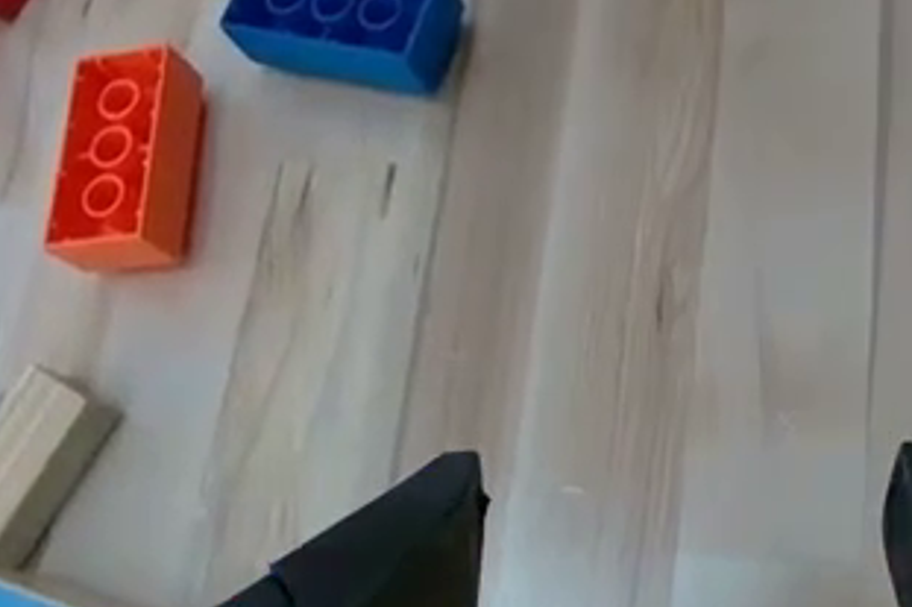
Does the short orange block at (136, 107) need to be pushed right or left to be horizontally centred in the photo?
Answer:
right
For grasp planning: is the width of the short orange block at (136, 107) more than 50 millimetres? Answer yes or no.
Answer:
no
